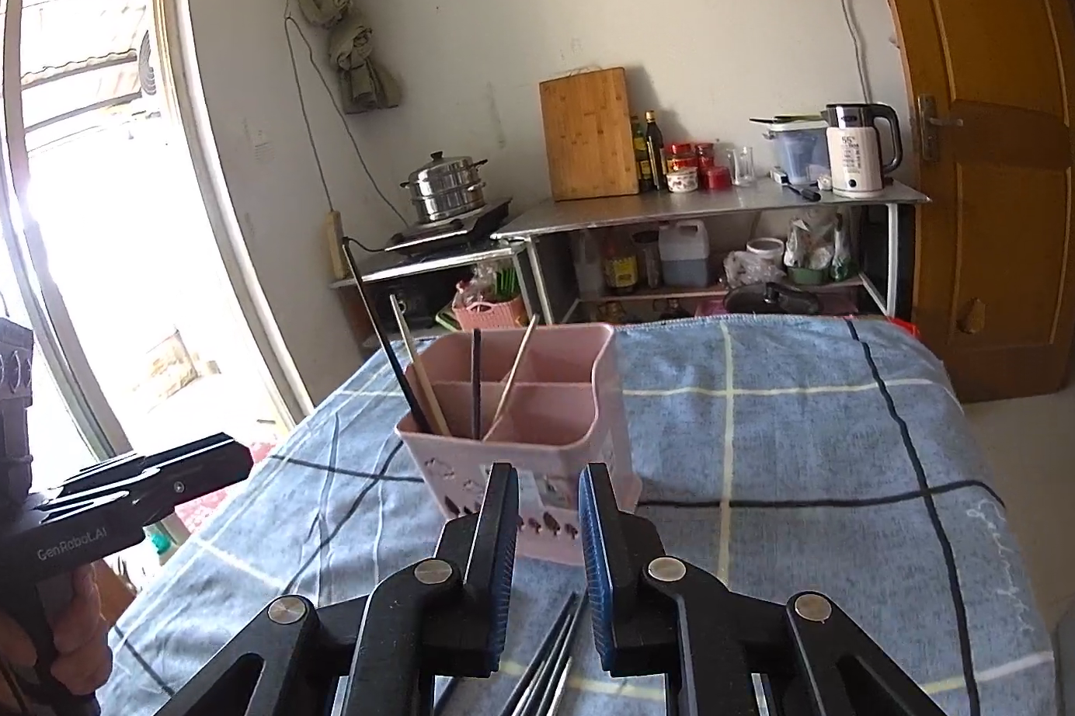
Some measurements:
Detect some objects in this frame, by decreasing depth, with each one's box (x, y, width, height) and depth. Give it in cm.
wooden cutting board: [540, 68, 98, 132], 143.3 cm
pink plastic basket: [453, 296, 76, 36], 142.3 cm
dark glass bottle: [645, 110, 23, 81], 140.4 cm
blue plastic container: [766, 120, 64, 66], 112.1 cm
white electric kettle: [823, 103, 80, 94], 90.5 cm
pink plastic basket: [396, 325, 246, 240], 30.8 cm

